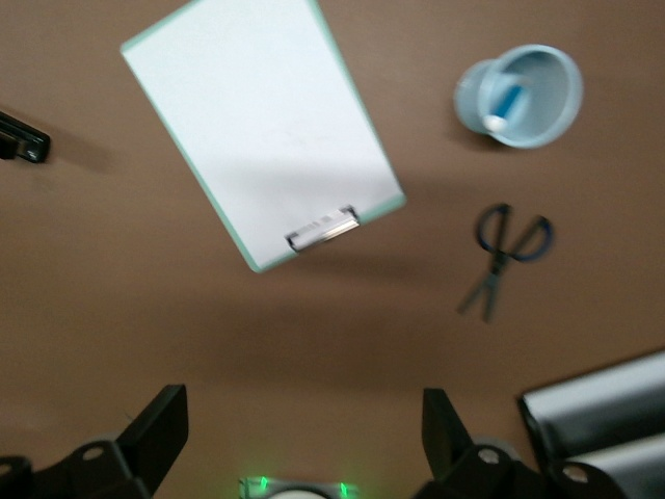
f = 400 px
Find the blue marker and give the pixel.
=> 506,104
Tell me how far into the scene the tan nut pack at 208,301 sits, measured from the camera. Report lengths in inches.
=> Tan nut pack not visible.
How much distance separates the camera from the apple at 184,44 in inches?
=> Can't see any apple.
